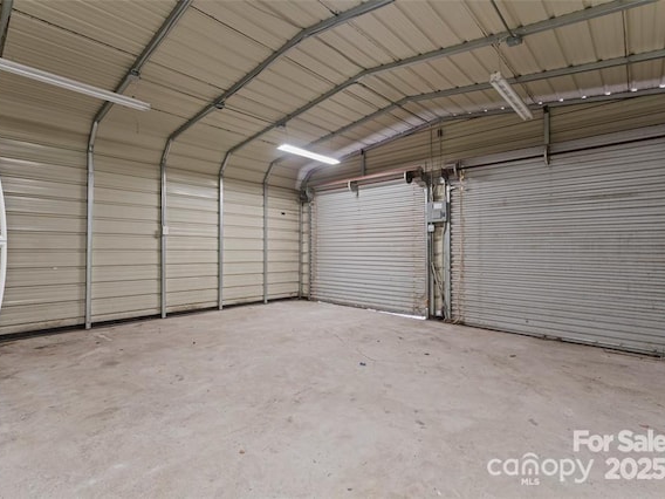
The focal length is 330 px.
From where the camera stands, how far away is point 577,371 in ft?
12.7

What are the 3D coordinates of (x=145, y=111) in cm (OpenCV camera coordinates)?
(-309, -227, 530)

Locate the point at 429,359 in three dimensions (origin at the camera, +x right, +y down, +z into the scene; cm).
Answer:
(122, 140, 425)

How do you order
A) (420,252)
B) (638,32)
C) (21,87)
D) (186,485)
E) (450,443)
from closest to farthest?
(186,485) → (450,443) → (638,32) → (21,87) → (420,252)

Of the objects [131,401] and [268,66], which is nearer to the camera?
[131,401]

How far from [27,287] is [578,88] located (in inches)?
347

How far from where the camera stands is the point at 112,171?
5.91 meters

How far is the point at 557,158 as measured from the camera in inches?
213

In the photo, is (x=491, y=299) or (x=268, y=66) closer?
(x=268, y=66)

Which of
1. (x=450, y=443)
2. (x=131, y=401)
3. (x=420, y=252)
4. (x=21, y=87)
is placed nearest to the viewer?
(x=450, y=443)

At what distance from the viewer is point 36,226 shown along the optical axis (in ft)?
16.6

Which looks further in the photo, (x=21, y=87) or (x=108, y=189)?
(x=108, y=189)

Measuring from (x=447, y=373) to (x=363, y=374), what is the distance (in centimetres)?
95

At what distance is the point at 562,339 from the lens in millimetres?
5280

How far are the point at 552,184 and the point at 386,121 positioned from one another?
10.1 ft

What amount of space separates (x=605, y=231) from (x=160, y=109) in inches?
280

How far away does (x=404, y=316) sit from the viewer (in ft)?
22.9

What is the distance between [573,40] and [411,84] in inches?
79.8

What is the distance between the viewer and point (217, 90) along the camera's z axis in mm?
5009

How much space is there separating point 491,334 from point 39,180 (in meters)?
7.84

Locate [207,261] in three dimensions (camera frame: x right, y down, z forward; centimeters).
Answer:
(-282, 28, 728)

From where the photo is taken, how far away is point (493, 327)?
6.00m

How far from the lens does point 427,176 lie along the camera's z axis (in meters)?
6.78
